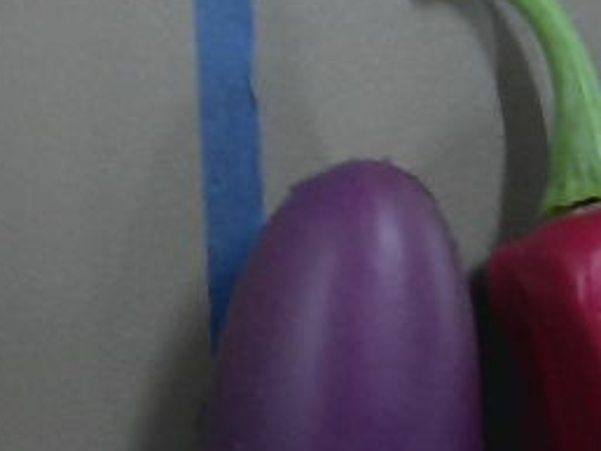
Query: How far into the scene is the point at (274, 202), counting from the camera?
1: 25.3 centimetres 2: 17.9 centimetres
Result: 2
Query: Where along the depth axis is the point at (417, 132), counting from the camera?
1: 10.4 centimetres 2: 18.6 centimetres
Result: 2
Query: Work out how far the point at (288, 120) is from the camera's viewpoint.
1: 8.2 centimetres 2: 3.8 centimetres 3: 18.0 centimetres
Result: 3
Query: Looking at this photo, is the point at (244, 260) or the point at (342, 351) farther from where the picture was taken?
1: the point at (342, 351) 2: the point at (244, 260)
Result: 2
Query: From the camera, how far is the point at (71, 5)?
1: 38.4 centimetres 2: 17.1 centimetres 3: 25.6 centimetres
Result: 2
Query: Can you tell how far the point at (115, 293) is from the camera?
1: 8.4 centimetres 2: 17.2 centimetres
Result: 2
